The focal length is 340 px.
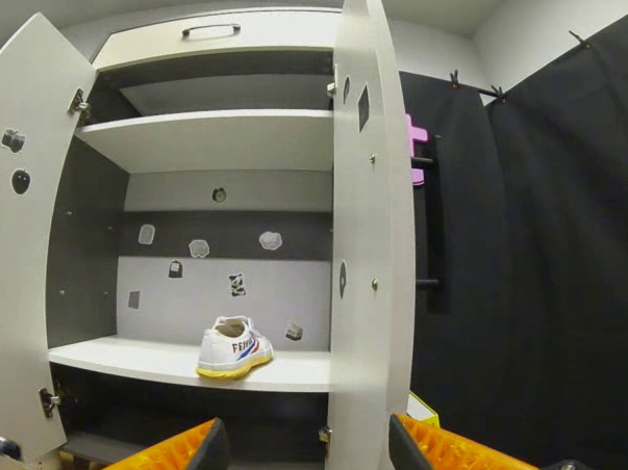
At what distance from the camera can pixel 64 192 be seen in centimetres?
47.7

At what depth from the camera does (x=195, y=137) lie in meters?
0.585

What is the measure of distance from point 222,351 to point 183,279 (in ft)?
1.218

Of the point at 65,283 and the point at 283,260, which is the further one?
the point at 283,260

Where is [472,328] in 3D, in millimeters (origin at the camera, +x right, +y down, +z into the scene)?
(487, 311, 899)

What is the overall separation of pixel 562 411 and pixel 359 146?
3.182ft

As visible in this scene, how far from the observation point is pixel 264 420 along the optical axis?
0.606m

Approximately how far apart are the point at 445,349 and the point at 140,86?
44.69 inches

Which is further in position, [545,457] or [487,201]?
[487,201]

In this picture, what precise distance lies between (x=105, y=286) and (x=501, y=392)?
3.881 ft

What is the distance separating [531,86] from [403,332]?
129.9 cm

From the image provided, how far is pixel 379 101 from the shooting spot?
217 mm

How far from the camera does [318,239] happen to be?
73.6cm

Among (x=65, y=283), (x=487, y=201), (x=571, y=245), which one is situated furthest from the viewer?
(x=487, y=201)

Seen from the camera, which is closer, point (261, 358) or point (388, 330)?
point (388, 330)

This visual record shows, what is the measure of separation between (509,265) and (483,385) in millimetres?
443

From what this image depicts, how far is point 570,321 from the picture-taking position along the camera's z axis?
0.703m

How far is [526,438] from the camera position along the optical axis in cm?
67.1

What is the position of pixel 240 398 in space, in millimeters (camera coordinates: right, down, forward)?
(-159, 399, 626)

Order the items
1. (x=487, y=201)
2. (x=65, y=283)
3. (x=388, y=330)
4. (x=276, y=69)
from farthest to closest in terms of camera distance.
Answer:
(x=487, y=201), (x=276, y=69), (x=65, y=283), (x=388, y=330)

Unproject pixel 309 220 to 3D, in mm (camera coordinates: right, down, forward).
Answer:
(-9, -36, 745)

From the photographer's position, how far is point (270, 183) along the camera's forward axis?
2.495 ft

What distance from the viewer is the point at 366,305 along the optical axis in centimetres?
23.7
